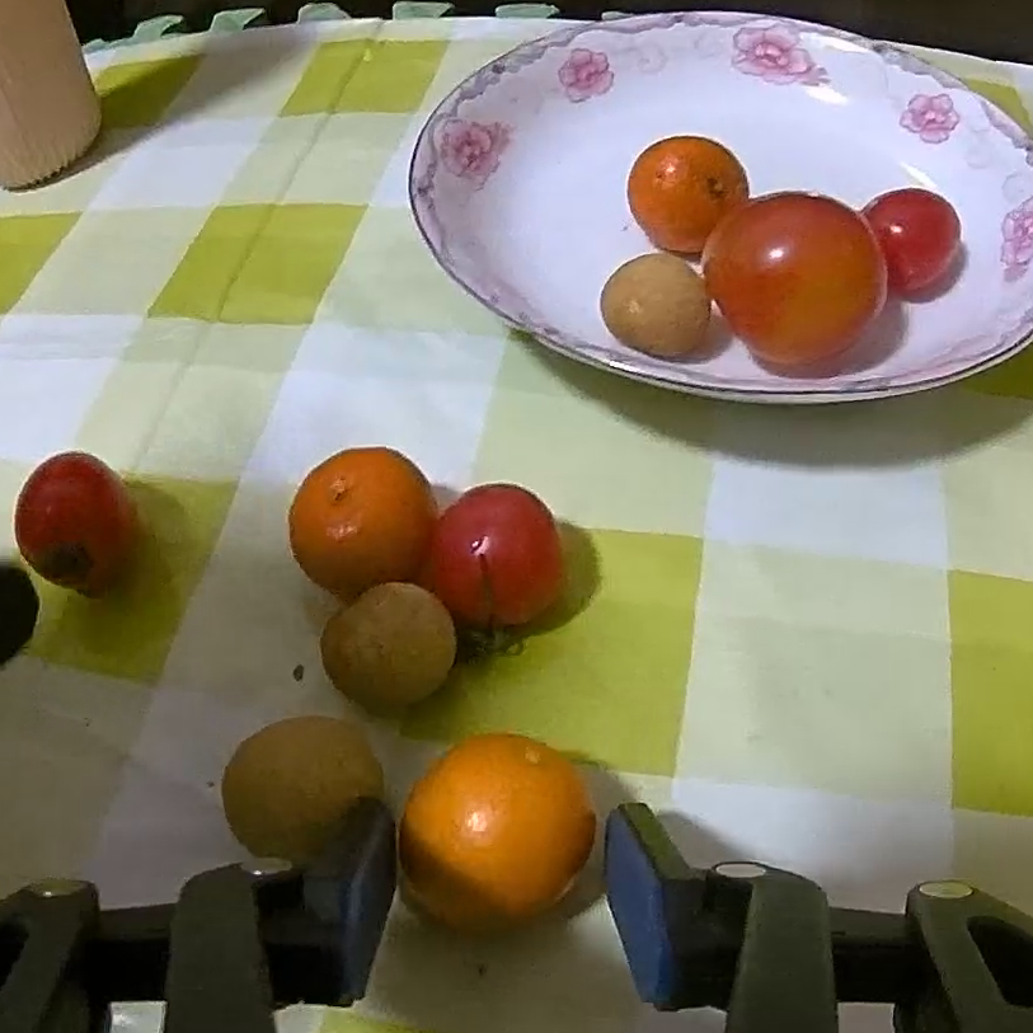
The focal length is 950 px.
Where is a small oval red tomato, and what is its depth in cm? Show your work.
Location: (498, 562)
Endpoints: (492, 484), (492, 628)
Apparent size = 628 - 484 = 144 px
Physical size ≈ 2.8 cm
Distance = focal length · physical size / apparent size = 950 · 2.8 / 144 = 18.5 cm
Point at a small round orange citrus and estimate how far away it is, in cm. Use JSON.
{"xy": [498, 825], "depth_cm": 13.9}
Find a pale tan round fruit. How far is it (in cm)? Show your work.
Location: (385, 647)
Endpoints: (335, 685), (446, 611)
Apparent size = √((446 - 335)² + (685 - 611)²) = 133 px
Physical size ≈ 2.6 cm
Distance = focal length · physical size / apparent size = 950 · 2.6 / 133 = 18.6 cm
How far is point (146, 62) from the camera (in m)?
0.350
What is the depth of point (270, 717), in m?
0.191
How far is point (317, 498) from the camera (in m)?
0.192
